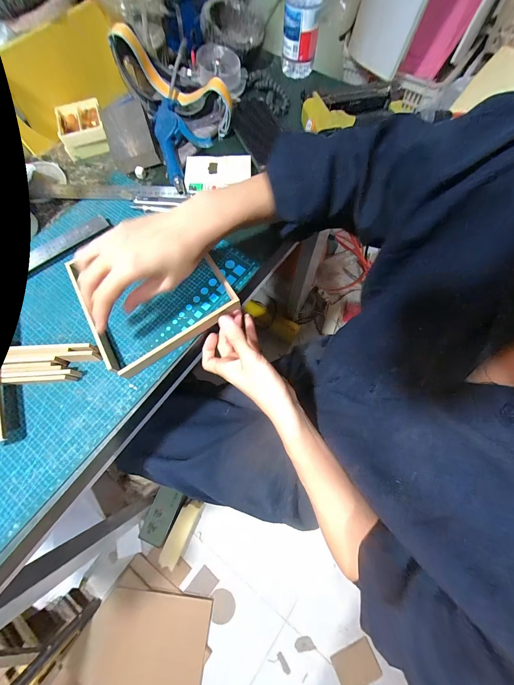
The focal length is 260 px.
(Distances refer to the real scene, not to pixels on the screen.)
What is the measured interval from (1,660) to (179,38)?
4.532 ft

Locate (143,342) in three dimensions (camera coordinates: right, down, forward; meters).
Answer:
(-0.144, 0.000, 0.326)

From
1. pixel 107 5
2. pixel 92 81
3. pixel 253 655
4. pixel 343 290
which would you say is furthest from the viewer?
pixel 343 290

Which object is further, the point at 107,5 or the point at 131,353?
the point at 107,5

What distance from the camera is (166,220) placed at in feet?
0.814

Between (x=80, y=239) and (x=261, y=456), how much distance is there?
0.422 m

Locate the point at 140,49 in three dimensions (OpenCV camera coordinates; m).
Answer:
(-0.184, -0.465, 0.405)

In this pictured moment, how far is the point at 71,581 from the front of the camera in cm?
78.3

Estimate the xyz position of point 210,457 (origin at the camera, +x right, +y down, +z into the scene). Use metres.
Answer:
(-0.072, 0.180, 0.401)

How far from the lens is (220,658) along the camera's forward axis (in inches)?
31.63

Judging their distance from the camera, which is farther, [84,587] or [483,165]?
[84,587]

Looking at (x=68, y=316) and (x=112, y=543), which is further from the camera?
(x=112, y=543)

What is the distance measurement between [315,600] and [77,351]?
110.3cm

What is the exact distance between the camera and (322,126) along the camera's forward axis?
40.2 centimetres

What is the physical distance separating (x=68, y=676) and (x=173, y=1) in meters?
1.663

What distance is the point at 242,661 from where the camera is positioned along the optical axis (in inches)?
31.61

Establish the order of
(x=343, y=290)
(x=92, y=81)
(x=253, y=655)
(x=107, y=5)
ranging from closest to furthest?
(x=107, y=5), (x=92, y=81), (x=253, y=655), (x=343, y=290)

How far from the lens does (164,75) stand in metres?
0.441

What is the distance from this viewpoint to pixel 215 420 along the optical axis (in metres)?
0.432

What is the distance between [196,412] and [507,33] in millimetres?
1394

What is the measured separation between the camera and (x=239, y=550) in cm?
90.7

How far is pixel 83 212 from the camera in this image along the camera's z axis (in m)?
0.400

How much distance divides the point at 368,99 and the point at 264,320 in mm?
761
